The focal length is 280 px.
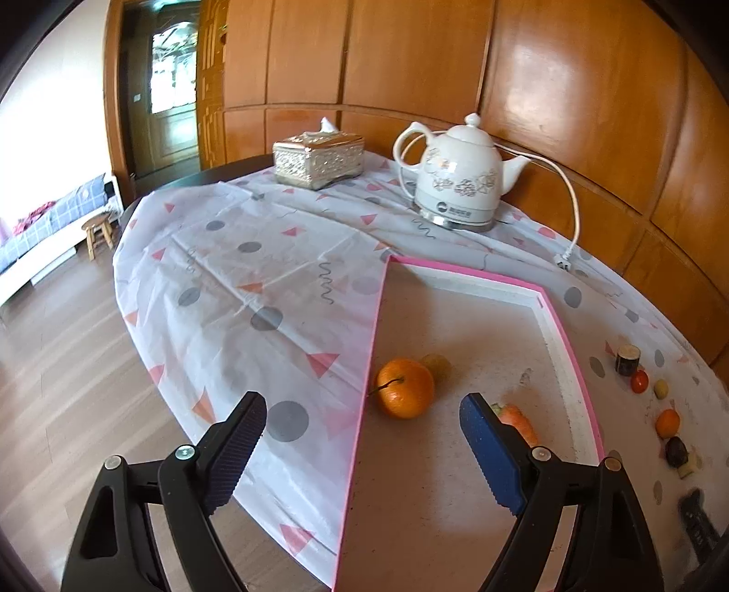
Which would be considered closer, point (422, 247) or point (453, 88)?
point (422, 247)

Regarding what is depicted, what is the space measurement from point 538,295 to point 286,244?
31.6 cm

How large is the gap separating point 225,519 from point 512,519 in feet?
0.643

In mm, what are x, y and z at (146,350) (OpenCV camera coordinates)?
(-222, 35, 223)

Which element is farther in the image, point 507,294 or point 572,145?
point 572,145

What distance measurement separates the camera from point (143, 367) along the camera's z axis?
215 millimetres

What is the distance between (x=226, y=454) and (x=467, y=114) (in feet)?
2.079

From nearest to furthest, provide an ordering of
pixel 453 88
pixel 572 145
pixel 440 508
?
pixel 440 508
pixel 572 145
pixel 453 88

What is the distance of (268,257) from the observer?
0.320 meters

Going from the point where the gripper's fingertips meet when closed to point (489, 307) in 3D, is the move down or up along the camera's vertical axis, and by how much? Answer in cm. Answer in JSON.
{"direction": "up", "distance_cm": 4.5}

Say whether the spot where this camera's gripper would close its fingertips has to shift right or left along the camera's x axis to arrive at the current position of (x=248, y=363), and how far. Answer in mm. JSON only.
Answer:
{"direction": "left", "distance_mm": 90}

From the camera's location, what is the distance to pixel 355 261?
32.5cm

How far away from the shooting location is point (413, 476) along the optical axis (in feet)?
0.512

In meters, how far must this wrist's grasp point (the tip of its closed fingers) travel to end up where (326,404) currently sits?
0.071

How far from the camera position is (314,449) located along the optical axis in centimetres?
16.7

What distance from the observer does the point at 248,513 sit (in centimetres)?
14.5

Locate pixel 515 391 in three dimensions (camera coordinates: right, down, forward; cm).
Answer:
(13.0, 6.4, 20.7)

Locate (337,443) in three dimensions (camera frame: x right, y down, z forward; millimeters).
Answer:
(-16, 83, 171)

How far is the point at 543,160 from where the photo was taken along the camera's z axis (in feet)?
1.208

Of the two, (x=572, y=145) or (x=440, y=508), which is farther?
(x=572, y=145)

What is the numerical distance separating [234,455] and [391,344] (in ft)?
0.563

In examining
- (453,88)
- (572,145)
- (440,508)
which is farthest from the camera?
(453,88)

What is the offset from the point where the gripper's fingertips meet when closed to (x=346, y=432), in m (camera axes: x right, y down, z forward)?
(-0.010, 0.043, 0.047)

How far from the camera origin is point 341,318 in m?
0.256

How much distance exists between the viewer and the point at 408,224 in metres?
0.398

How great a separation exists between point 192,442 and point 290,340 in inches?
4.81

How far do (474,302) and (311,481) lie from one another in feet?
0.773
